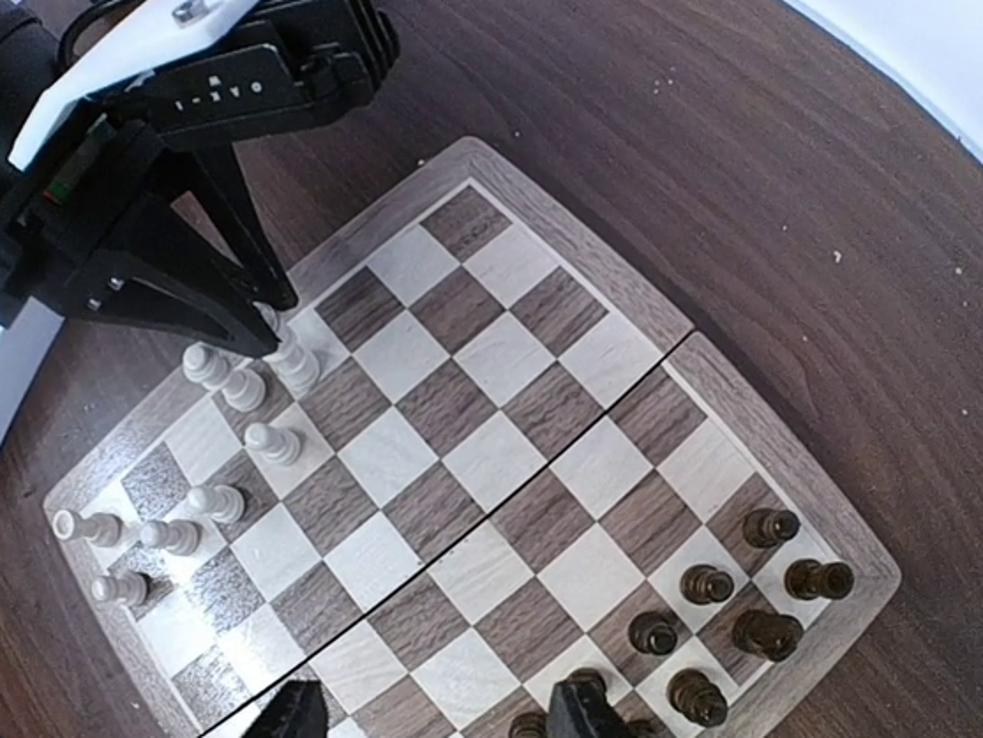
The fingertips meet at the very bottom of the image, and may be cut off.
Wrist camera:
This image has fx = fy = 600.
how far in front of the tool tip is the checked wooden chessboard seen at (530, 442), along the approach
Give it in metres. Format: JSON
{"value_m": 0.140}
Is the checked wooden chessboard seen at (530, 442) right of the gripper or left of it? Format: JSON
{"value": "right"}
